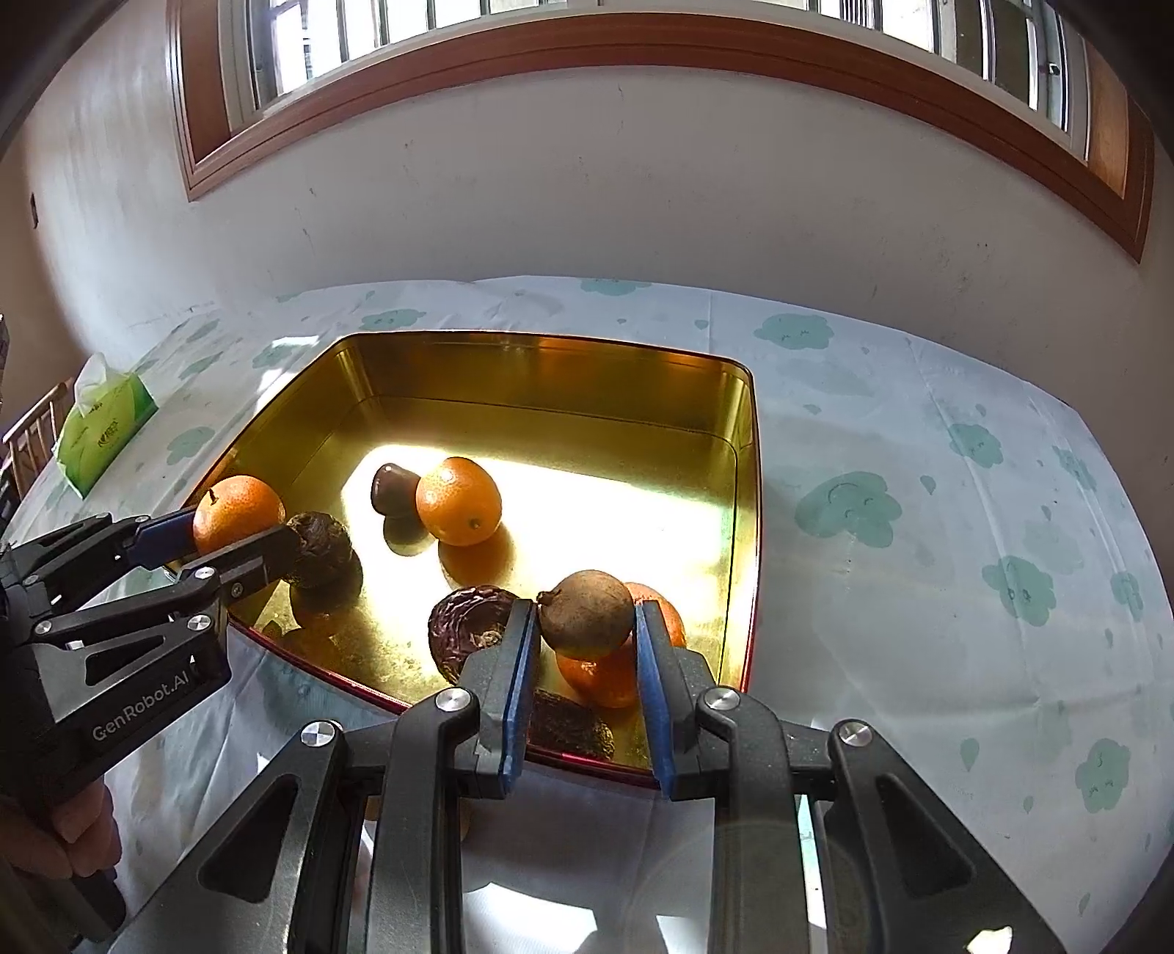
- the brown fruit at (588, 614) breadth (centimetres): 2.4
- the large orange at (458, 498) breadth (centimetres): 3.4
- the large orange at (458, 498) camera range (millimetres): 170
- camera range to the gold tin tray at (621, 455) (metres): 0.225
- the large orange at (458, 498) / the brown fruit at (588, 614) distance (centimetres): 8.5
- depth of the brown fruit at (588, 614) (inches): 4.2
